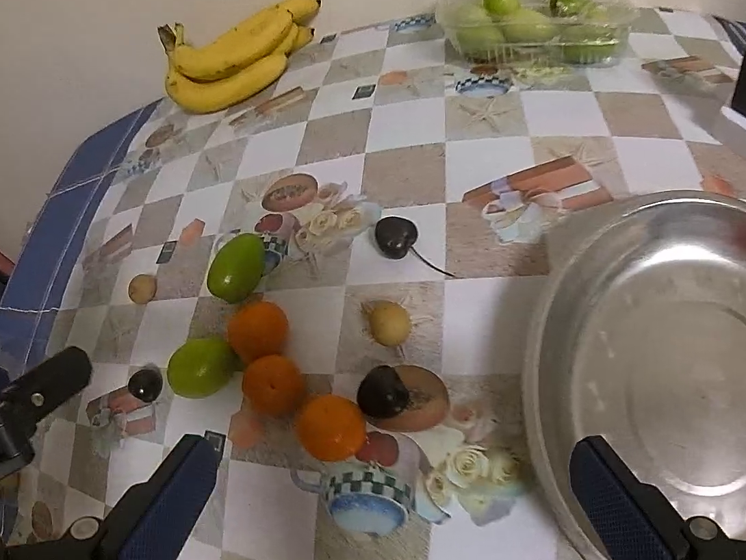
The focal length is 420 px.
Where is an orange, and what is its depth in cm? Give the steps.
Position in the image: (329, 427)
Edges: (306, 403), (356, 452)
Apparent span = √((356 - 306)² + (452 - 403)²) = 70 px
Physical span ≈ 3.8 cm
Distance from the camera = focal length × physical span / apparent span = 420 × 3.8 / 70 = 22.8 cm
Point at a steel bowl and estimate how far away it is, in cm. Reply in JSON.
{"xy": [690, 334], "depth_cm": 20.4}
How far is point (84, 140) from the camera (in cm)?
61.0
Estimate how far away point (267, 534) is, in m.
0.23
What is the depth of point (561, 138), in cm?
28.6
